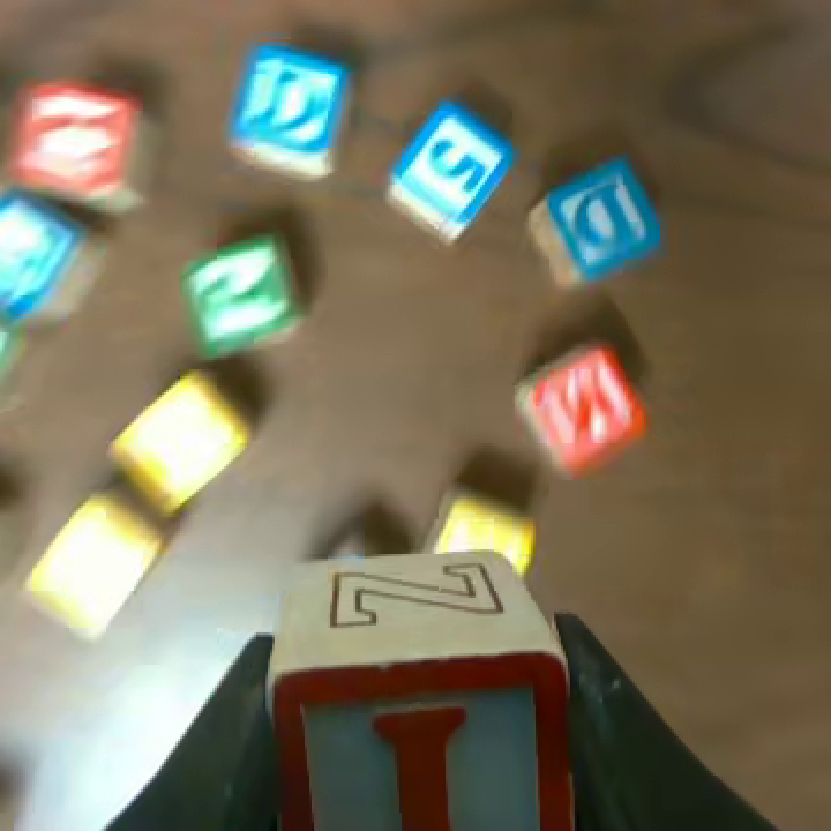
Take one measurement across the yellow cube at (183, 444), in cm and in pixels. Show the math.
Actual span ≈ 3.1 cm
Edge pixels: (151, 406), (212, 478)
Apparent span = sqrt((212 - 151)^2 + (478 - 406)^2) = 94 px
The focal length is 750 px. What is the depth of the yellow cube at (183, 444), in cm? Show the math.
Distance from the camera = focal length * actual span / apparent span = 750 * 3.1 / 94 = 24.7 cm
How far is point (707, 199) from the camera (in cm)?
27.5
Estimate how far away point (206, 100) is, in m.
0.271
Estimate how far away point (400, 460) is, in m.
0.281
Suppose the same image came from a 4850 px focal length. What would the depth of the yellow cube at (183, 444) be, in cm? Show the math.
Distance from the camera = focal length * actual span / apparent span = 4850 * 3.1 / 94 = 159.9 cm
